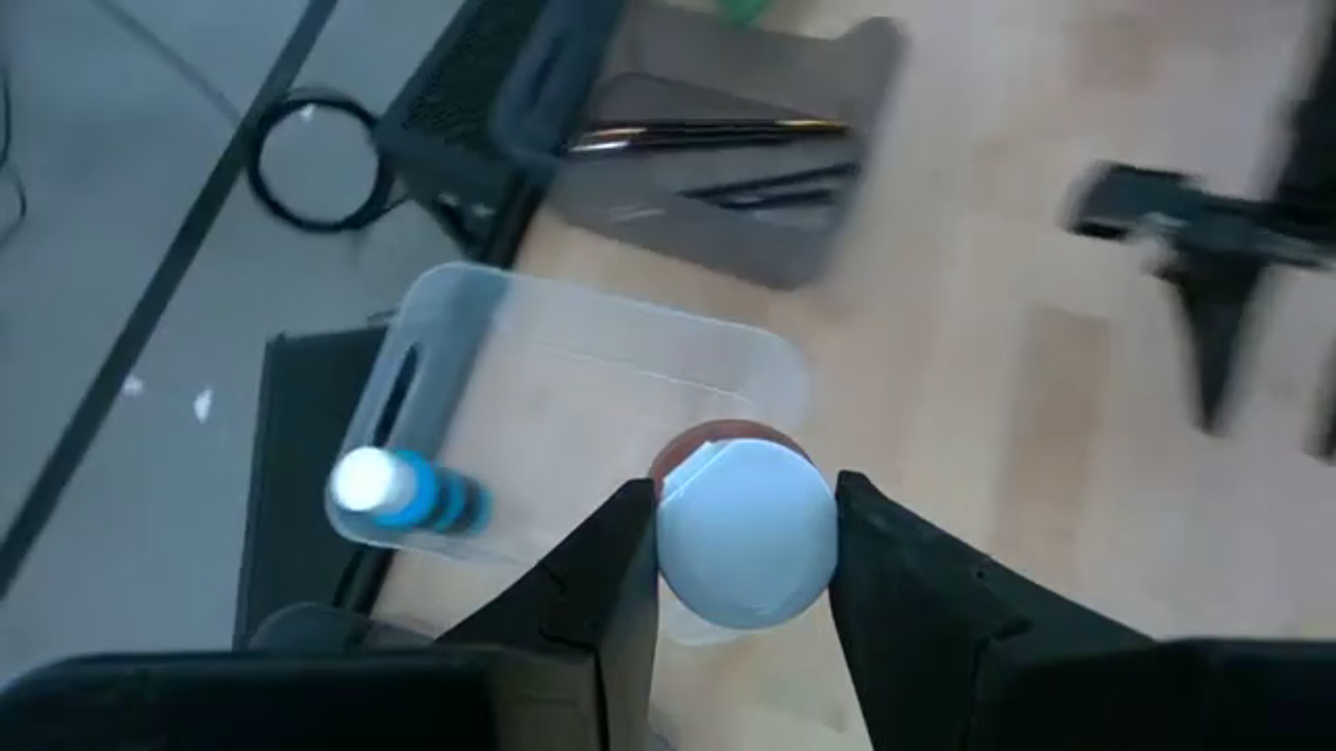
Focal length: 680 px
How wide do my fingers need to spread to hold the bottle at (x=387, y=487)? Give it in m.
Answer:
0.032
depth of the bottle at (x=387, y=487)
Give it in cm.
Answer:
27.7
